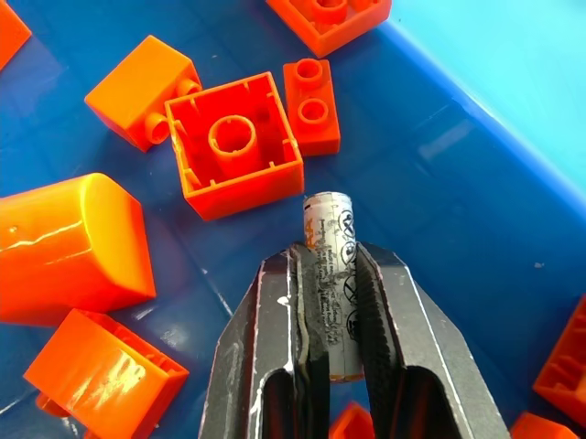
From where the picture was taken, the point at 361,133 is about 4.7 in away.
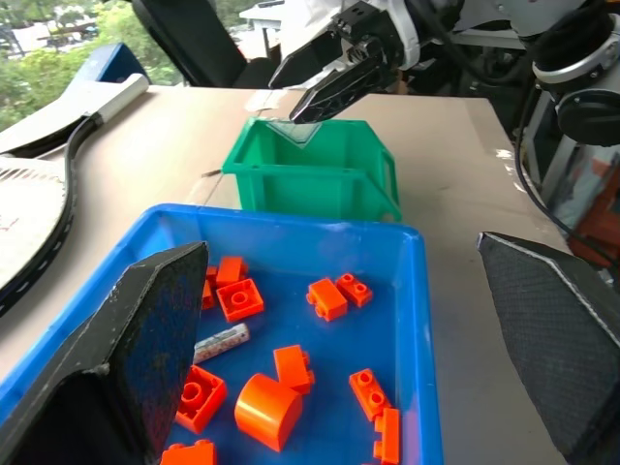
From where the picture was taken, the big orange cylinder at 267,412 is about 8.3 in away.
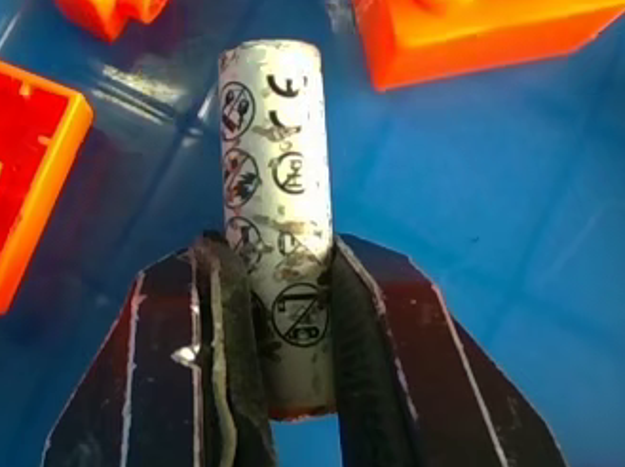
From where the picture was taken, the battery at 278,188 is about 3.7 in away.
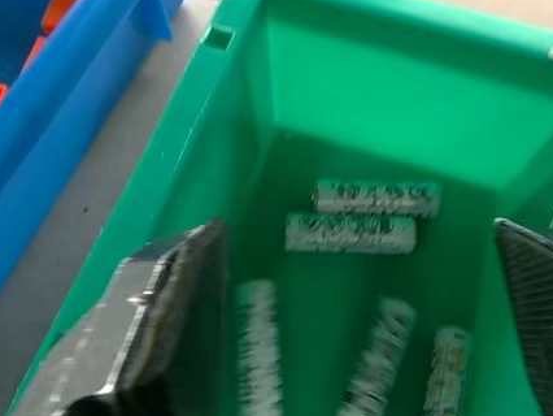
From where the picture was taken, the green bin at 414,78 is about 6.4 in away.
